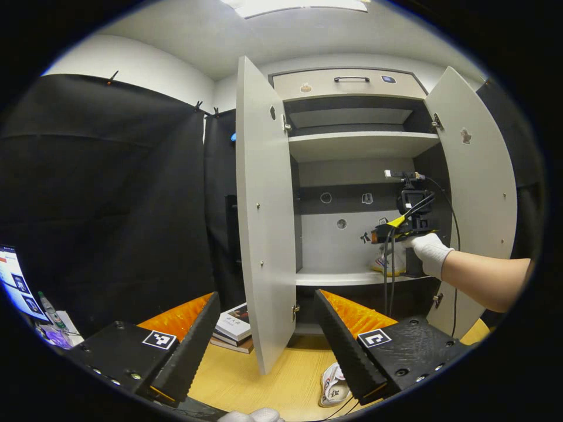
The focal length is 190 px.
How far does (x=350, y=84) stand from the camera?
419mm

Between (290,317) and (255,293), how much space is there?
0.875 ft

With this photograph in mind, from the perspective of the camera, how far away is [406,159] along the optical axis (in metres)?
0.626

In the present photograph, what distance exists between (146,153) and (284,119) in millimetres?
666

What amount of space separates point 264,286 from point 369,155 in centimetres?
62.5

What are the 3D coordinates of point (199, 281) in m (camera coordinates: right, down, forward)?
(-0.472, 0.465, 0.935)

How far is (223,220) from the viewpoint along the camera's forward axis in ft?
3.413

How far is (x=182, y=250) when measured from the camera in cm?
86.0

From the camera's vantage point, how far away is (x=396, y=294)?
584mm

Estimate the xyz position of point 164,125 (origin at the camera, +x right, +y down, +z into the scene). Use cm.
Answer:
(-59.4, -51.0, 73.0)

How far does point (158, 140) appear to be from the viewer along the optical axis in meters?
0.712

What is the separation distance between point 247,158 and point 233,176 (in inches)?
33.39

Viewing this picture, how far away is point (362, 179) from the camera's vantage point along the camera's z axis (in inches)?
27.26

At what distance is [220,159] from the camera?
1.041 metres

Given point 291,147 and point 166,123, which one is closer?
point 291,147

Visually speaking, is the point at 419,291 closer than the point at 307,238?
Yes

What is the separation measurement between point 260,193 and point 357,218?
54.1 cm

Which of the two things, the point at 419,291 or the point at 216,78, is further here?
the point at 216,78

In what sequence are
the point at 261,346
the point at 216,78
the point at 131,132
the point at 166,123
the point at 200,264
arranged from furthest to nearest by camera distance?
the point at 216,78, the point at 200,264, the point at 166,123, the point at 131,132, the point at 261,346

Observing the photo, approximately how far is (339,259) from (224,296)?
80.8 centimetres

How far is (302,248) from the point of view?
770 millimetres

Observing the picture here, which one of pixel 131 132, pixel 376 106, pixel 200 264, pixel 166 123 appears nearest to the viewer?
pixel 376 106

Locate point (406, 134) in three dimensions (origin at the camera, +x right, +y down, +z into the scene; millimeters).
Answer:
(351, -242, 396)
